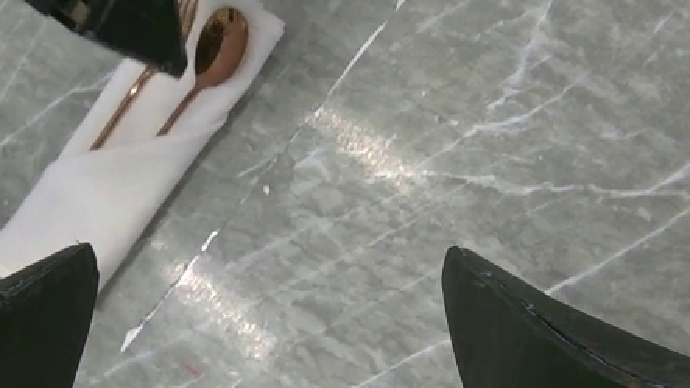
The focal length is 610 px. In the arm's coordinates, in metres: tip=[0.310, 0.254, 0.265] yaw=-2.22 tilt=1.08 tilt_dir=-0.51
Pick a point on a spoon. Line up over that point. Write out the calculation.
Spoon: pixel (221, 45)
Where the gripper would land: (385, 289)
Gap right in the image: about -0.098 m
Gap up in the image: about 0.157 m
Image right, in the arm's axes = (cos(yaw), sin(yaw)) = (cos(-2.22), sin(-2.22)) = (-0.605, -0.797)
Image up, in the arm's axes = (-sin(yaw), cos(yaw)) = (0.797, -0.605)
Move = gap right * image right + gap up * image up = -0.098 * (-0.605, -0.797) + 0.157 * (0.797, -0.605) = (0.184, -0.017) m
Target = tip + move = (0.310, 0.254) + (0.184, -0.017) = (0.494, 0.237) m
Distance to move = sqrt(0.184^2 + (-0.017)^2) = 0.185 m
Lined up before the move (within 0.02 m)? 0.185 >= 0.02, so no
